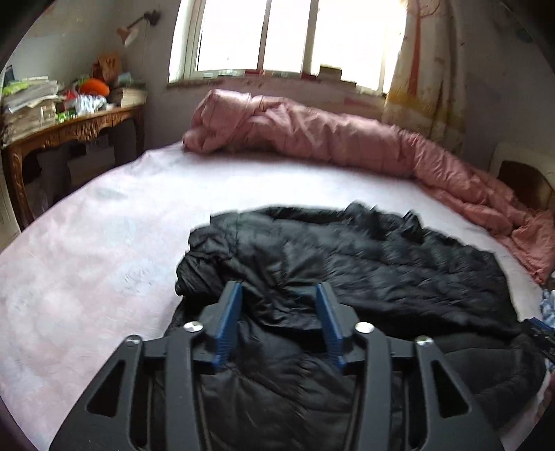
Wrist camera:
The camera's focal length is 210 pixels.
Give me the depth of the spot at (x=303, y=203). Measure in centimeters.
The camera is 44.8 cm from the spot at (x=303, y=203).
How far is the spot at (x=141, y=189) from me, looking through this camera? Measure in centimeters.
42.7 cm from the camera.
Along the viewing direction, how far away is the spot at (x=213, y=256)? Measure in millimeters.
It's 184 mm away.
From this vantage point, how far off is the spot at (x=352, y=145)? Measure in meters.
Its depth is about 0.720 m.
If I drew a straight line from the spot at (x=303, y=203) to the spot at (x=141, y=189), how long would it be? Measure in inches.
15.0 in or so.
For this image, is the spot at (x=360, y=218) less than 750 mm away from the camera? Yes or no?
yes
